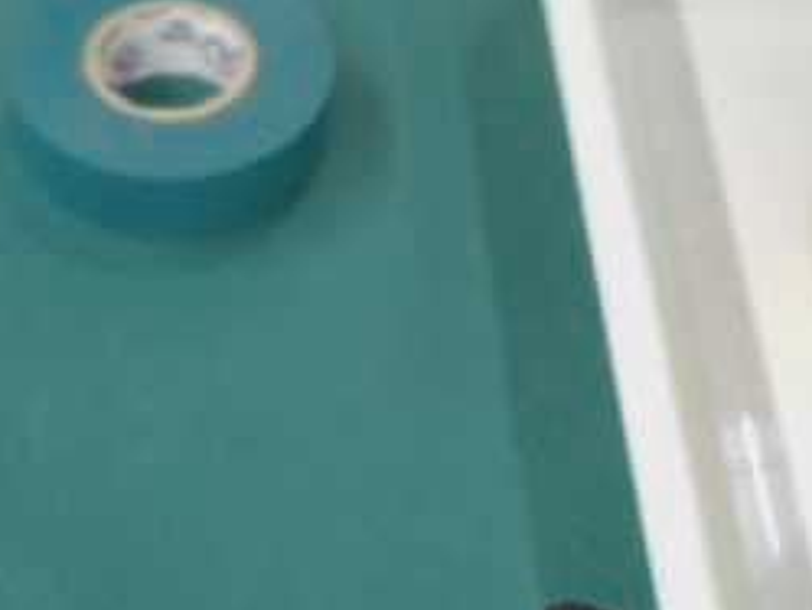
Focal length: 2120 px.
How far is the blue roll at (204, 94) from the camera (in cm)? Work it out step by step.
Real span ~ 6.8 cm
Edges: (14, 94), (330, 94)
Span in pixels = 330 - 14 = 316 px
Depth = focal length * real span / span in pixels = 2120 * 6.8 / 316 = 45.6 cm
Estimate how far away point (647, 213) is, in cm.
42.2
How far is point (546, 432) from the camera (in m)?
0.420
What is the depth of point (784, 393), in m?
0.425
